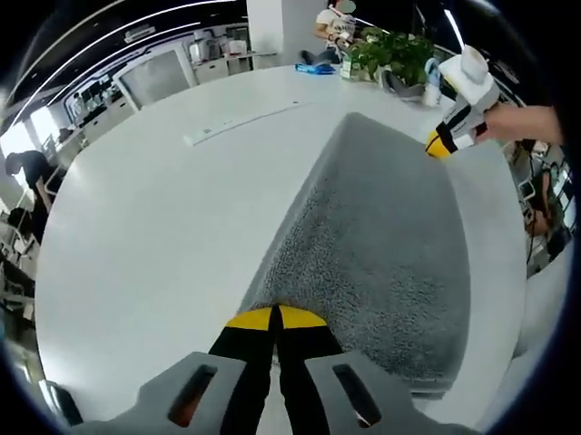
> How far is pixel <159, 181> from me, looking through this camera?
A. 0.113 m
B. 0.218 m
B. 0.218 m
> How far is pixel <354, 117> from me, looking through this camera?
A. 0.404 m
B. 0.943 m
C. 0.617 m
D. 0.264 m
D. 0.264 m
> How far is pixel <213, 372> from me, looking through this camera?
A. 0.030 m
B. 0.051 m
B. 0.051 m
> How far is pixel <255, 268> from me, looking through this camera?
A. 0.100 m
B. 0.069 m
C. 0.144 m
C. 0.144 m
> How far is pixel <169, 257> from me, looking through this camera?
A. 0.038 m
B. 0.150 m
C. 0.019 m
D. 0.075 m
B. 0.150 m
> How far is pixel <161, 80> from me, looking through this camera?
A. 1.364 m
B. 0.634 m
B. 0.634 m
